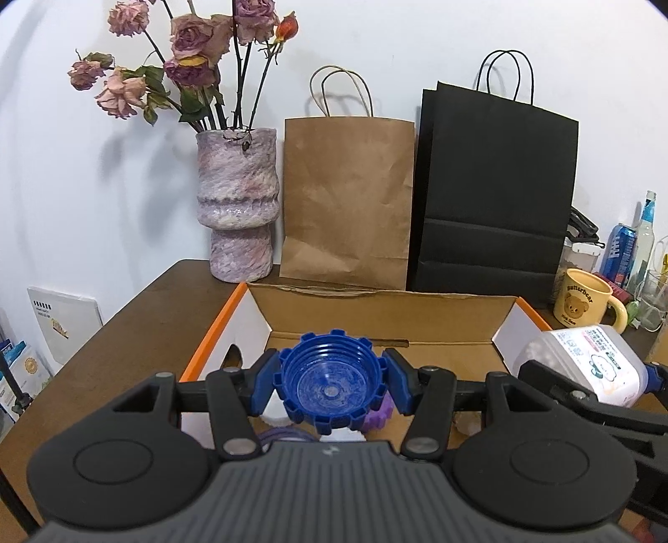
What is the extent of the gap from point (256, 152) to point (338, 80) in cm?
19.5

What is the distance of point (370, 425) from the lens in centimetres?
23.8

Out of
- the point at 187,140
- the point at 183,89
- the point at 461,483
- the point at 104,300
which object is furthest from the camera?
the point at 104,300

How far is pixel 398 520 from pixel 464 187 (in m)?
0.432

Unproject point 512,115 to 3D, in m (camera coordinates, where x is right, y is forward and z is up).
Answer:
(0.260, 0.348, 0.234)

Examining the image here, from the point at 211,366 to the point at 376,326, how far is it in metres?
0.195

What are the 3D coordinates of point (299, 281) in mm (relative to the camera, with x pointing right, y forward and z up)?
(-53, 500, -5)

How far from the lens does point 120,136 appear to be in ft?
1.630

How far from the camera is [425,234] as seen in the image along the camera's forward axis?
426 millimetres

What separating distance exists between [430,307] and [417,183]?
20.9 centimetres

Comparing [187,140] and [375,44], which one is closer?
[375,44]

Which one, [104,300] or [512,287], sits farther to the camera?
[104,300]

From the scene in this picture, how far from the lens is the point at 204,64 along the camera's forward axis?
0.902 ft

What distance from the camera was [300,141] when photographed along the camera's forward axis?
455mm

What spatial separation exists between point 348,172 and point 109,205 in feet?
1.786

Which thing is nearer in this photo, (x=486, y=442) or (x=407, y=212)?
(x=486, y=442)

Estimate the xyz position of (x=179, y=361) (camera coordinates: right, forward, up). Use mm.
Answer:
(-168, 306, -91)

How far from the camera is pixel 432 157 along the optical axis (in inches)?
15.19

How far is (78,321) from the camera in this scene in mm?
705

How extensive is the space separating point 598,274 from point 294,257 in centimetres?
66.0

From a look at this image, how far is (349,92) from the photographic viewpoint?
450 mm

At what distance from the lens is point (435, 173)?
0.393 m

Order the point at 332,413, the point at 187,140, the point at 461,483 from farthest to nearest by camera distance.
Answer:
the point at 187,140, the point at 332,413, the point at 461,483
